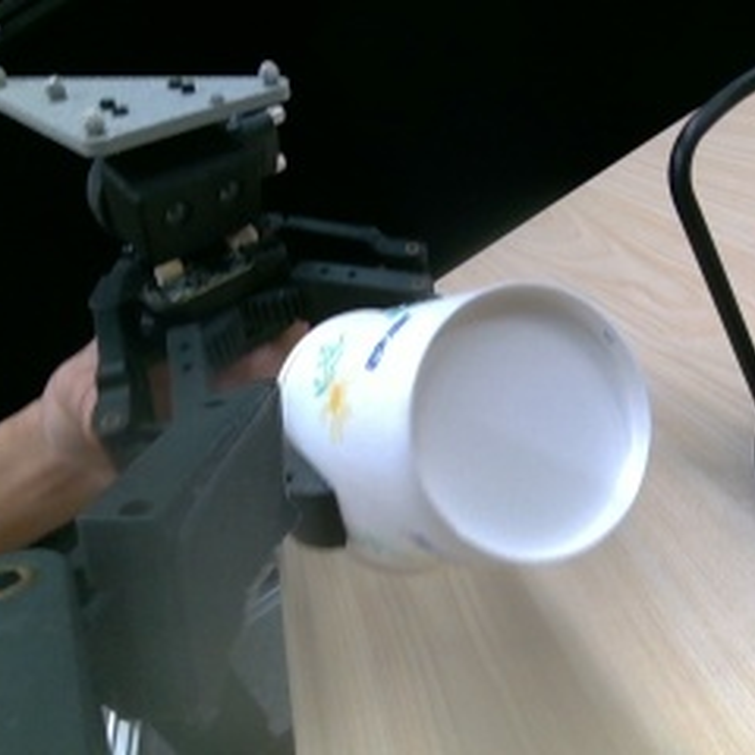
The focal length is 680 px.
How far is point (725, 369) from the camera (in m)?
0.298
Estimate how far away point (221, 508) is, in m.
0.073
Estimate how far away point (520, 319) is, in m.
0.130
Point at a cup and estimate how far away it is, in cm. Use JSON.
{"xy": [467, 401], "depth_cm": 12.4}
